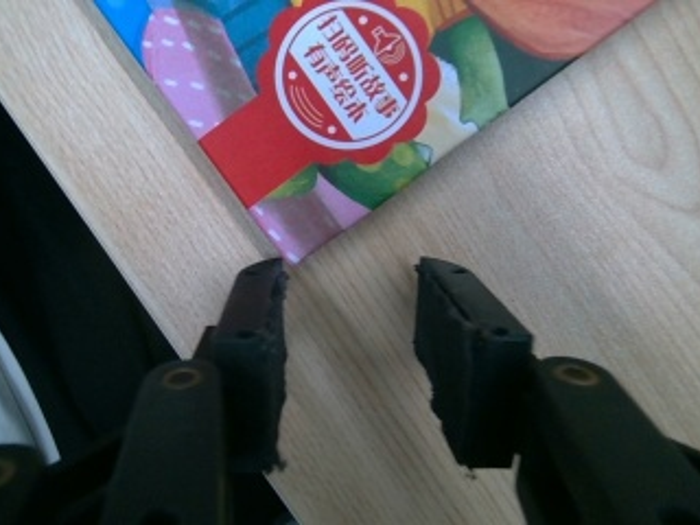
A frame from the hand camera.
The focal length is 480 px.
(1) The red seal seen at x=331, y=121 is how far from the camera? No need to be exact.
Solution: Approximately 10 cm.
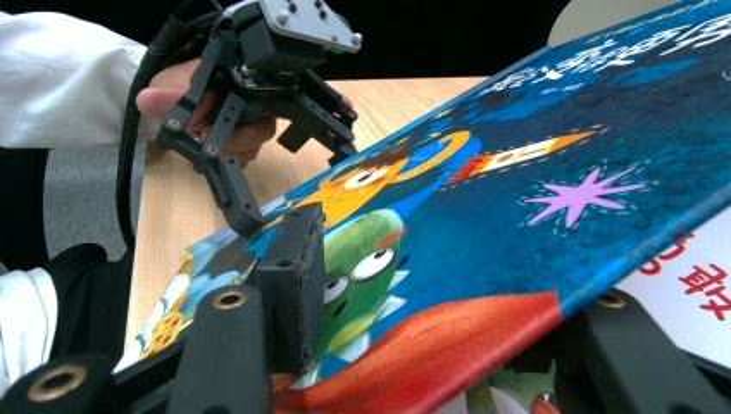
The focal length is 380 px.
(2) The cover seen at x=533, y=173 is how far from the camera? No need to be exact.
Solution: Approximately 11 cm.
